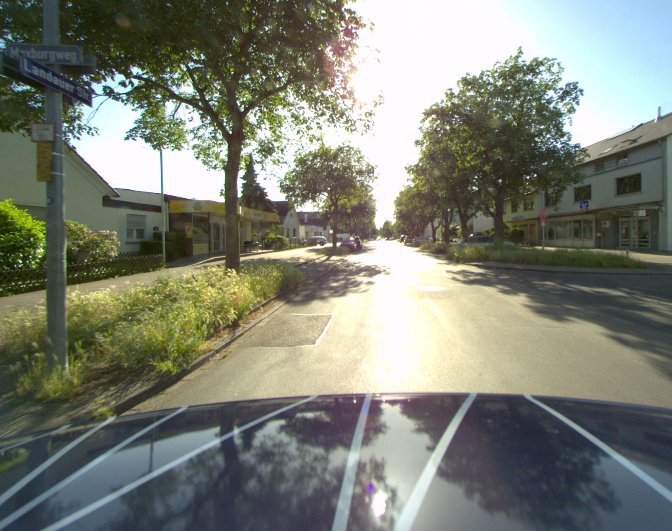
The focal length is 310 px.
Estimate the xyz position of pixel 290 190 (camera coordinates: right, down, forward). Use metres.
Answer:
(-3.82, -6.57, 26.78)

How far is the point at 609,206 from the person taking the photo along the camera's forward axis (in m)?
21.5

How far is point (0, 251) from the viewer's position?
8698mm

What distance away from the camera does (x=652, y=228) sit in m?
18.0

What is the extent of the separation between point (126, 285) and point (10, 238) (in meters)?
2.99

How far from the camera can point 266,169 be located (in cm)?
1177

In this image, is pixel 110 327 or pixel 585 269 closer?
pixel 110 327

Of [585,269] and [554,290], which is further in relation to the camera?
[585,269]

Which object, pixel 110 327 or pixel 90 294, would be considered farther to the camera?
pixel 90 294

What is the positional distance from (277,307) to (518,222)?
37.0m

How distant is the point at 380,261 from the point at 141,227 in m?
13.5

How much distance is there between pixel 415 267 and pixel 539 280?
5.81 meters

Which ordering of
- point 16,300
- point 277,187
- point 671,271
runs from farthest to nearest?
1. point 277,187
2. point 671,271
3. point 16,300

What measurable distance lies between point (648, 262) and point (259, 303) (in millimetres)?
18713

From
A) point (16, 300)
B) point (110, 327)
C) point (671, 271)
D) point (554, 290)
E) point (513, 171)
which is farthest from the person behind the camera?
point (513, 171)

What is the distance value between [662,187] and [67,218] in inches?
1251

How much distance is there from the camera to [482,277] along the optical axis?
11280 mm

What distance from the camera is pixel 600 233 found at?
22.2 metres

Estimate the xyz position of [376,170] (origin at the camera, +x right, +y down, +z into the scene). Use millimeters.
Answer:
(3840, -8815, 27724)

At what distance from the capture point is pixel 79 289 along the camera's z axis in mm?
10521

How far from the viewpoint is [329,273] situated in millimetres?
14744

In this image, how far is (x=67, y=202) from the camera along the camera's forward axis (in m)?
13.3

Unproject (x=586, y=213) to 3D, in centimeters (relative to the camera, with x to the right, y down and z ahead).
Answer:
(1998, -411, 2216)
